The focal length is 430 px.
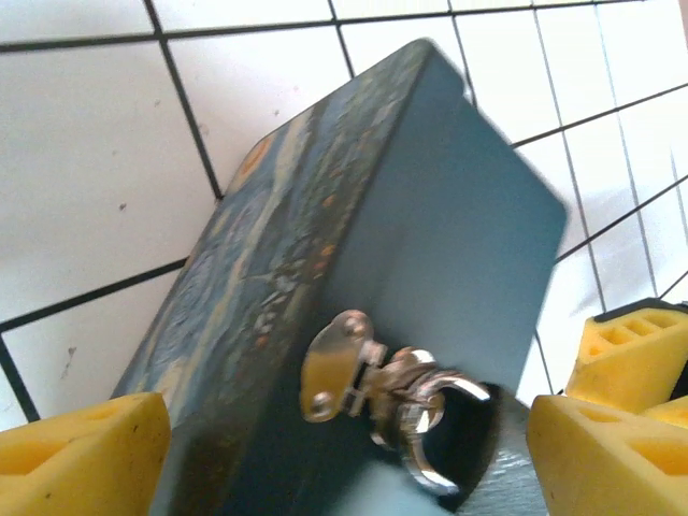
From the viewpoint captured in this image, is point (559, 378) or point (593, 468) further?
point (559, 378)

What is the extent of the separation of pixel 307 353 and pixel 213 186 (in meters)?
0.14

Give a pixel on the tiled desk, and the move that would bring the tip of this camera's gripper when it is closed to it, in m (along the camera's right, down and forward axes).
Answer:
[97,160], offset (-0.104, -0.076, 0.083)

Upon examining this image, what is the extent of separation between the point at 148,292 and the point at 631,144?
45.9 centimetres

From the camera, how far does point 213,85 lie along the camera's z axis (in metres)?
0.20

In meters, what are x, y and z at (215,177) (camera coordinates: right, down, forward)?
(-0.060, -0.039, 0.202)

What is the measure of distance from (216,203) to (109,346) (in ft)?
0.26

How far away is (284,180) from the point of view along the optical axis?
14.4 cm

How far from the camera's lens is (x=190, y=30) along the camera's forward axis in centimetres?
19.8

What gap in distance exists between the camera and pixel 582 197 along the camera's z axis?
0.37 m

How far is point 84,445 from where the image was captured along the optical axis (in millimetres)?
68

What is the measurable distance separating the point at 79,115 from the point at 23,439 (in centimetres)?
14.6

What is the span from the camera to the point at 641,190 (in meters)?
0.43

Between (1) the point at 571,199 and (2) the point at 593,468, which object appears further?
(1) the point at 571,199

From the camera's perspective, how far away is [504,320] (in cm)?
11.7

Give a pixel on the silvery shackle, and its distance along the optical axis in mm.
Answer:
[404, 391], 93 mm

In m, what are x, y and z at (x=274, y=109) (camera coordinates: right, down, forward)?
(-0.035, -0.078, 0.219)

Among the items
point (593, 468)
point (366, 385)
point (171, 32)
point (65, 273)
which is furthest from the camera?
point (171, 32)

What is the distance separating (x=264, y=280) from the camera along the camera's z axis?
113 mm
